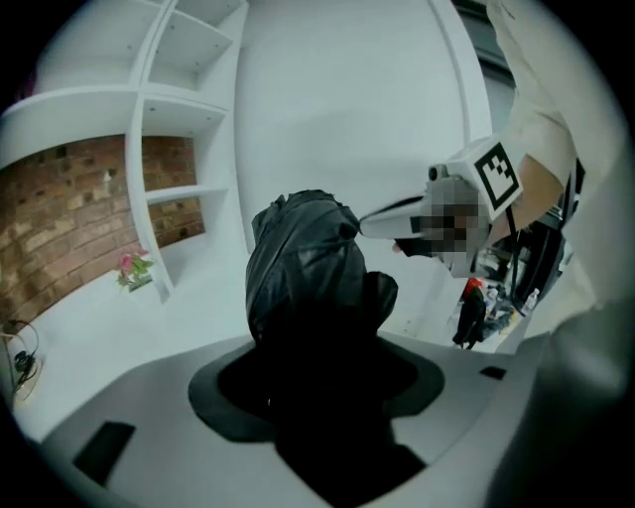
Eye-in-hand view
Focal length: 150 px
Query: Is it the case that the point at (x=254, y=141) lies farther from the camera than the point at (x=187, y=291)?
Result: yes
Query: Is the point at (x=186, y=281) more remote from the camera than the point at (x=242, y=190)?
Result: no
Query: Tell me the distance from the viewpoint to the point at (x=202, y=185). Tell me briefly.
Result: I'd say 484mm.
Query: Need the closer of the point at (x=190, y=345) and the point at (x=269, y=158) to the camera. Tell me briefly.
Result: That's the point at (x=190, y=345).
Query: Measure the straight-line distance from the point at (x=186, y=281) to the point at (x=254, y=141). Tell me briefly.
Result: roughly 628mm
Query: What is the true 3D distance from the point at (x=187, y=291) to the point at (x=269, y=158)? Tell me briefly.
Result: approx 583mm
